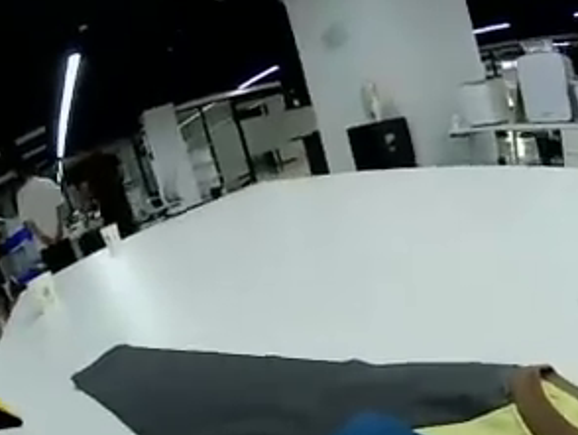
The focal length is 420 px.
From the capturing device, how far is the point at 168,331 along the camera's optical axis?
47.7 centimetres

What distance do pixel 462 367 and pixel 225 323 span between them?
11.02 inches

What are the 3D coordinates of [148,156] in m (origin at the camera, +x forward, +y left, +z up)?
(5.334, 1.872, 0.878)

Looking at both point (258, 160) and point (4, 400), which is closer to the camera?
point (4, 400)

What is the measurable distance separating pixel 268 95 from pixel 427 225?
508.9cm

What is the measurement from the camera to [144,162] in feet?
17.48

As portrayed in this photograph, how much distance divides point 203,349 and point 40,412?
20.9cm

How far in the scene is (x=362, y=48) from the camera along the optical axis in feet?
8.62

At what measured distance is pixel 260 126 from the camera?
17.542 ft

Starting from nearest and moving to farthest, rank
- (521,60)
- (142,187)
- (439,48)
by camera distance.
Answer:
(521,60) < (439,48) < (142,187)

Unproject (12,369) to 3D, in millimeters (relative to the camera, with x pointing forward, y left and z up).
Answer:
(526, 451, -207)

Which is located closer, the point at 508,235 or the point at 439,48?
the point at 508,235

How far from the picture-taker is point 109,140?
5221 mm

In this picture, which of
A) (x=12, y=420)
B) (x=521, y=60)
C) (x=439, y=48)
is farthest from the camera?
(x=439, y=48)

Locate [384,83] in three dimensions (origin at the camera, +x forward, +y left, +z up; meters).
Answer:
(2.572, -0.588, 0.894)

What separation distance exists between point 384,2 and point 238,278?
2520 millimetres

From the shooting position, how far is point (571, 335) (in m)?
0.25

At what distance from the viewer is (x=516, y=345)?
10.25 inches

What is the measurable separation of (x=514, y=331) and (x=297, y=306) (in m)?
0.23

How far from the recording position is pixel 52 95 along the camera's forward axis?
170.12 inches

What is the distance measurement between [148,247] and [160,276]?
16.62 inches

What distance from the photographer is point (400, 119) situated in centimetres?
241.6

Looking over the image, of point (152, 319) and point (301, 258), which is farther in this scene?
point (301, 258)
